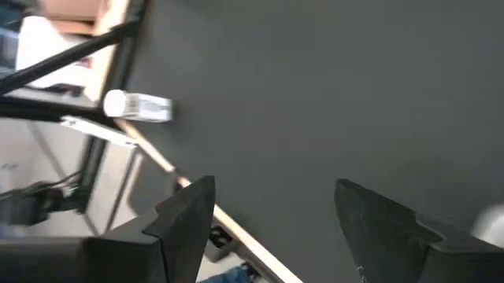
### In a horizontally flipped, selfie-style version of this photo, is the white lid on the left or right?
right

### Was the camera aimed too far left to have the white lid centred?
no

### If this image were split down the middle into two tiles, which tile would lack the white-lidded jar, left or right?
right

